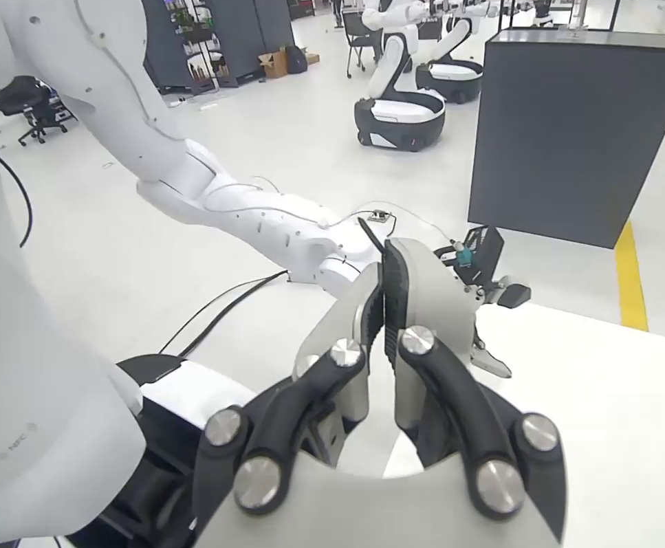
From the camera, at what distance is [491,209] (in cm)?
169.0

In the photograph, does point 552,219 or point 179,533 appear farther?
point 552,219

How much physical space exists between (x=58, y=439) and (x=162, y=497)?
0.535 meters

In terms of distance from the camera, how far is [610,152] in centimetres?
119.3

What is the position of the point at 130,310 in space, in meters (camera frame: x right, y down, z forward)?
(-0.983, 0.180, 1.698)

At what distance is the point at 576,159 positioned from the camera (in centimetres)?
128.8

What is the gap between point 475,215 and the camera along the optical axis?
176.1 centimetres

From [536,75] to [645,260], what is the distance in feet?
3.478

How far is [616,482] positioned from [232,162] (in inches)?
117.35

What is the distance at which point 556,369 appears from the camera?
45.9 cm

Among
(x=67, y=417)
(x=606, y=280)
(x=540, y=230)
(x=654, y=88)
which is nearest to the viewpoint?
(x=67, y=417)

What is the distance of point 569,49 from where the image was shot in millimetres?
1078

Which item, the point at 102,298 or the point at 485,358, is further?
the point at 102,298

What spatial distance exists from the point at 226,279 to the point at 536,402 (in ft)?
5.268

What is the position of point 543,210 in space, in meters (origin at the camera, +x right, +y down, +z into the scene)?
(1.088, -0.321, 1.542)

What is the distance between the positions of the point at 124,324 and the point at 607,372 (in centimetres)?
183.7

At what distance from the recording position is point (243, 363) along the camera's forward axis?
1.399 meters

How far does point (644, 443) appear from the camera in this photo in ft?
1.193

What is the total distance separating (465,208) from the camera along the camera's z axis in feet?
6.396

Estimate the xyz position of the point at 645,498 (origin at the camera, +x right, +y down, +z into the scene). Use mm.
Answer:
(362, 265, 325)

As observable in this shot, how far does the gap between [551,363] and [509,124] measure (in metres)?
1.270

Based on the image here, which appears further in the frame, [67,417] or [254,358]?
[254,358]

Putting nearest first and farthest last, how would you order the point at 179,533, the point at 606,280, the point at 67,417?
the point at 67,417 < the point at 179,533 < the point at 606,280
